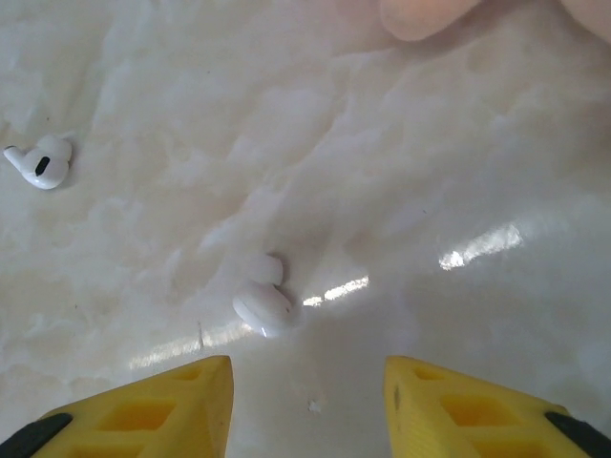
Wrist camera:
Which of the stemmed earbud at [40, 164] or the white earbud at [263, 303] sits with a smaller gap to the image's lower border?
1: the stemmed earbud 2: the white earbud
2
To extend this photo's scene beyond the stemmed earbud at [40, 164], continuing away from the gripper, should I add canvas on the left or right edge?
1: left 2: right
1
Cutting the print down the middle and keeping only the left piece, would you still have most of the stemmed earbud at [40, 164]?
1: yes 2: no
1
